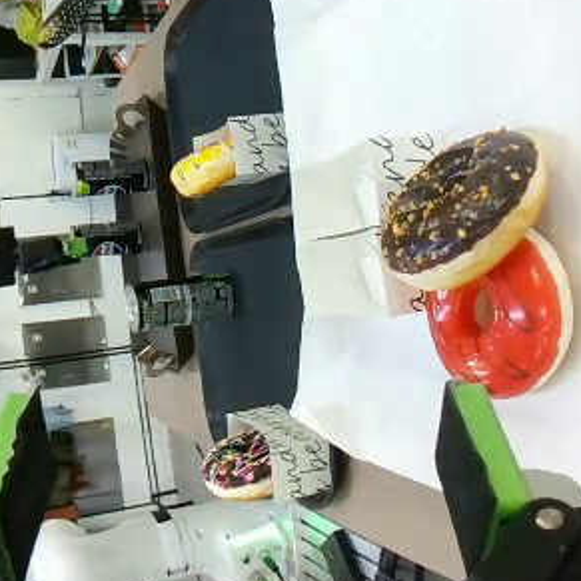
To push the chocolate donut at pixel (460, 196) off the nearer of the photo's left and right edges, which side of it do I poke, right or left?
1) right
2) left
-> 2
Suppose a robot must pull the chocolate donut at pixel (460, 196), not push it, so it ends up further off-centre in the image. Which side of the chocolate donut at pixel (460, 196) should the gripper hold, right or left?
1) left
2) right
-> 2
